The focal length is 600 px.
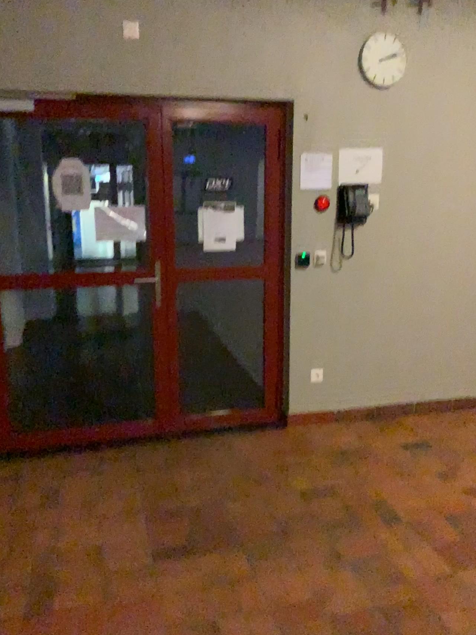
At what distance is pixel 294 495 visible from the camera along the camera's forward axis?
124 inches

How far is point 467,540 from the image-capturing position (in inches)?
108

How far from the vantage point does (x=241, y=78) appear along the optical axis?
11.5ft

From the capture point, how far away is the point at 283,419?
405 centimetres

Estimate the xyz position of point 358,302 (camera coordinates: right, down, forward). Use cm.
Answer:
(81, -10, 398)

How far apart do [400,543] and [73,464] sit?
1.91 m

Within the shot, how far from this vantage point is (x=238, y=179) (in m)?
4.66

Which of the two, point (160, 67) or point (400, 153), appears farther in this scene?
point (400, 153)

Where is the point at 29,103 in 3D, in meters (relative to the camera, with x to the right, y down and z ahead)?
(-1.16, -1.19, 3.31)

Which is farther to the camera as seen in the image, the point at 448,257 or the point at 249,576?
the point at 448,257

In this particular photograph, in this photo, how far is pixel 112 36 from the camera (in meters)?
3.28

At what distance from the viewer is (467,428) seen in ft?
13.1

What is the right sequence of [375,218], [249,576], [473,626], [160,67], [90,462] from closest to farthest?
[473,626] < [249,576] < [160,67] < [90,462] < [375,218]

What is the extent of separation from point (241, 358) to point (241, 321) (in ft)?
1.00

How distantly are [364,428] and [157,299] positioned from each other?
64.4 inches

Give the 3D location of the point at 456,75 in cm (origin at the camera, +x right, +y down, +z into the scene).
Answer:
(142, -157, 381)

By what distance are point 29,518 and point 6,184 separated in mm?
1849

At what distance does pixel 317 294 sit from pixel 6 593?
7.90ft

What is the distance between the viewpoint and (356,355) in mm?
4062

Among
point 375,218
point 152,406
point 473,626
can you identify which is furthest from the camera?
point 152,406

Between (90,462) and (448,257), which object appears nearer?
(90,462)

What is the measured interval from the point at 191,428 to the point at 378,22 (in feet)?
9.27

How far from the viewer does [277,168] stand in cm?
366
